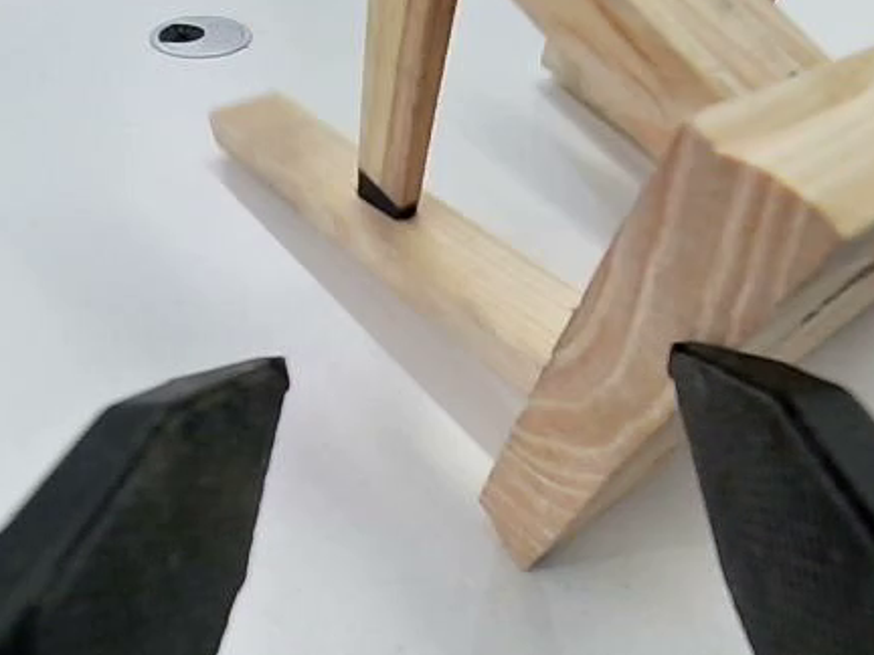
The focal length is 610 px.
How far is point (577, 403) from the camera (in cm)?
13.4
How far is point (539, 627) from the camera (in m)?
0.174
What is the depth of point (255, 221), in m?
0.283
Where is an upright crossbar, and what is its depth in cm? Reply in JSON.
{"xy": [411, 53], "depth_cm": 21.1}
